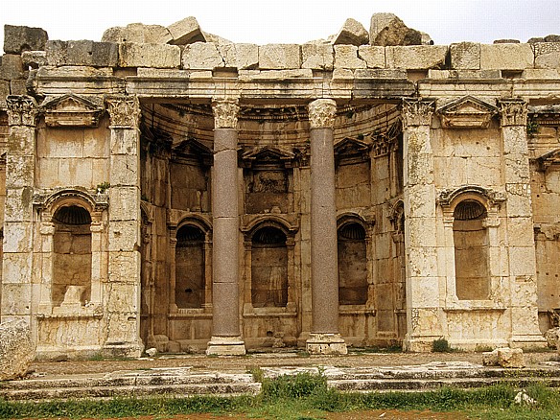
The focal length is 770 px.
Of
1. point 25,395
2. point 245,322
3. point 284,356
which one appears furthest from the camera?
point 245,322

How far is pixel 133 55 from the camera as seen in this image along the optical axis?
20.3m

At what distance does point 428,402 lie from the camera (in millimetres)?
12219

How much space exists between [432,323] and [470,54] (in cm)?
734

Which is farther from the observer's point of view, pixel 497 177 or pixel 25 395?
pixel 497 177

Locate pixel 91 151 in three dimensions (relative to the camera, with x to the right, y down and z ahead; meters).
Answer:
(-4.95, -1.52, 20.33)

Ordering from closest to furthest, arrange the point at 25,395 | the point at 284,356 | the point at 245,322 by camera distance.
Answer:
the point at 25,395
the point at 284,356
the point at 245,322

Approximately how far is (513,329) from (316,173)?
6478 millimetres

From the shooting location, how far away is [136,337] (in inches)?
764

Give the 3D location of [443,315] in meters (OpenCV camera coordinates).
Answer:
(4.23, 2.72, 20.05)

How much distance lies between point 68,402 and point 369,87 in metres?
12.1

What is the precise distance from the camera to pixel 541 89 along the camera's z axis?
21.0 m

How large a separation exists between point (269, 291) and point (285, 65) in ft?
28.5

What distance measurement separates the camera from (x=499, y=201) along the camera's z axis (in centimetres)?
2058

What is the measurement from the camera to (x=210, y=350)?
1927cm

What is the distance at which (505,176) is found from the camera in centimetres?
2073

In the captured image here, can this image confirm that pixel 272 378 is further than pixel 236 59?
No

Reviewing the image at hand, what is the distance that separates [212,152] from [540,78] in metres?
10.7

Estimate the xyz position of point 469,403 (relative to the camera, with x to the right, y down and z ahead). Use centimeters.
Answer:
(296, 302, 1209)

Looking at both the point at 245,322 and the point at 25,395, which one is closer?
the point at 25,395

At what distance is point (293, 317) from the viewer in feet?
83.8

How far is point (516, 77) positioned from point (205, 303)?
11.8 m

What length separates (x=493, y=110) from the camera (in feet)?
68.2
